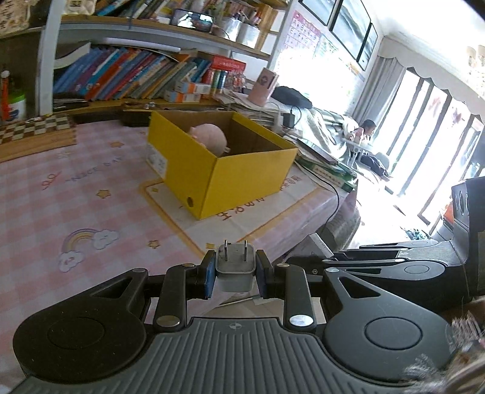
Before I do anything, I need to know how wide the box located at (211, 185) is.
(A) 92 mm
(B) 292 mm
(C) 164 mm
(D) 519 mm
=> (B) 292 mm
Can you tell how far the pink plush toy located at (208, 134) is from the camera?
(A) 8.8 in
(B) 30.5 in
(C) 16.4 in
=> (C) 16.4 in
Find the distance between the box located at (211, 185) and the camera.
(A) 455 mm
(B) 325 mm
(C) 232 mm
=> (B) 325 mm
